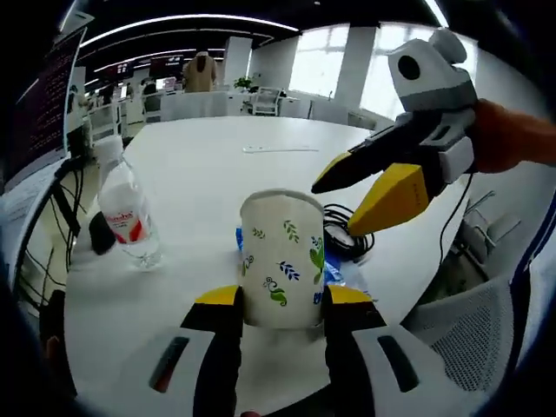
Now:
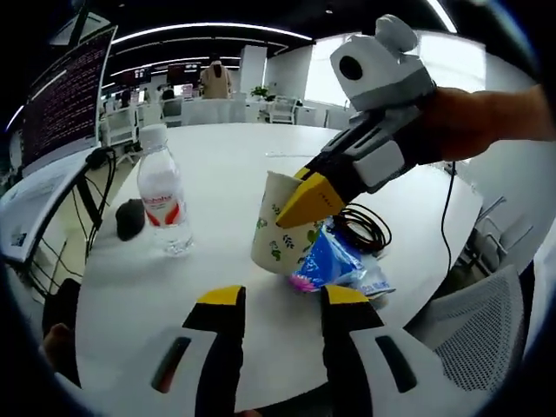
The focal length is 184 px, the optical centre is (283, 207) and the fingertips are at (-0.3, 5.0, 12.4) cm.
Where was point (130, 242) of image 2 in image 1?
[104, 257]
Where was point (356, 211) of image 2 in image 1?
[336, 212]
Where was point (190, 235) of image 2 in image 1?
[159, 249]
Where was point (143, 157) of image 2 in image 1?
[101, 172]
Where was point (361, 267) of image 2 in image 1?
[340, 277]
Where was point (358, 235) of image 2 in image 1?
[336, 240]
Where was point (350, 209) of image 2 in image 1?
[330, 210]
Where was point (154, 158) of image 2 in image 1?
[111, 173]
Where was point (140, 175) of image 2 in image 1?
[100, 191]
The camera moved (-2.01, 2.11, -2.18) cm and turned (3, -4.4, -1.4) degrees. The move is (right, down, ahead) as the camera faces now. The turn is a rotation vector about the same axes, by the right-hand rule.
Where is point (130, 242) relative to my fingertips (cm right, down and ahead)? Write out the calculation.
Match in image 1: (104, 257)
Lens distortion: too large to triangulate
Depth by eye ≈ 21.8 cm
Right of the camera ≈ -25.0 cm
Down from the camera ≈ 5.8 cm
Offset = (right, down, depth) - fingertips = (-25.0, 5.8, 21.8) - (-0.3, 5.0, 12.4) = (-24.7, 0.8, 9.4) cm
Would the fingertips close on that exact spot? no
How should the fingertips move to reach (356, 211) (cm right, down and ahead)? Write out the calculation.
Match in image 1: (336, 212)
Lens distortion: small
Corrected for the turn = (336, 212) rotated by (-3, 4.4, 1.4) degrees = (352, 223)
Shift in y = 223 - 211 = 12 px
Pixels from centre = 223 - 207 = 16 px
Depth = (focal length × move down - pixels from centre × move ahead) / shift = (184 × 2.11 - 16 × (-2.18)) / 12 = (388.24 - (-34.88)) / 12 = 423.12 / 12 = 35.3 cm
Right of the camera ≈ 14.8 cm
Down from the camera ≈ 0.9 cm
Offset = (right, down, depth) - fingertips = (14.8, 0.9, 35.3) - (-0.3, 5.0, 12.4) = (15.1, -4.1, 22.9) cm
Would the fingertips close on that exact spot? no
